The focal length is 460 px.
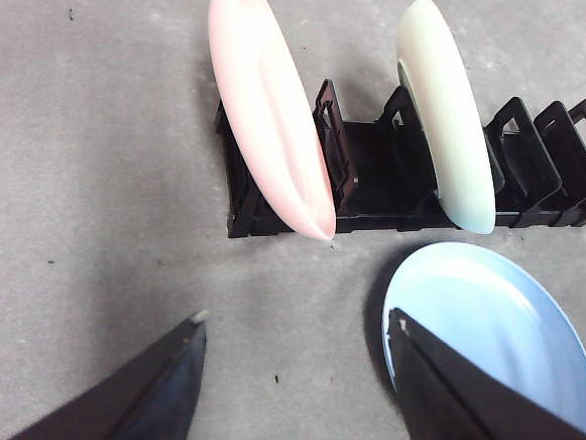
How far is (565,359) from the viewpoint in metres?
0.401

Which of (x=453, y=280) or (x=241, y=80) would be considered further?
(x=453, y=280)

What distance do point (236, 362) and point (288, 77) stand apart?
228mm

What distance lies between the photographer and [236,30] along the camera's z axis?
26.3 centimetres

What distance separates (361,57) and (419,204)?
0.221 metres

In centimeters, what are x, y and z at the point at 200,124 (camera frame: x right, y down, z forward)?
(-8.5, -8.7, 41.9)

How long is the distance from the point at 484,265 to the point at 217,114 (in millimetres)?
283

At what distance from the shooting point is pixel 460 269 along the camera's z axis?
42.3 centimetres

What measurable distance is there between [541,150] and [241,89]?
312 mm

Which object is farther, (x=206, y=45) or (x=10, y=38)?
(x=206, y=45)

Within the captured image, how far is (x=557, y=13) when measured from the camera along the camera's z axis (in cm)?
71.7

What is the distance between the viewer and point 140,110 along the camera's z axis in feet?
1.335

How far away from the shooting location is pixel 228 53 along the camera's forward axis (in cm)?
25.9

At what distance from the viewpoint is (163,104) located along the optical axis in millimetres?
417

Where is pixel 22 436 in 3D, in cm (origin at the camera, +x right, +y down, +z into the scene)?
(-4.2, 3.4, 7.2)

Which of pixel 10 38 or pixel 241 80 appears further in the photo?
pixel 10 38

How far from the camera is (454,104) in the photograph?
292 mm

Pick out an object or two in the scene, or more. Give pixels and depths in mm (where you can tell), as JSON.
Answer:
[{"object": "pink plate", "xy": [271, 104]}, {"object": "pale green plate", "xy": [447, 113], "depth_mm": 297}, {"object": "rack", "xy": [371, 174], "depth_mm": 442}]
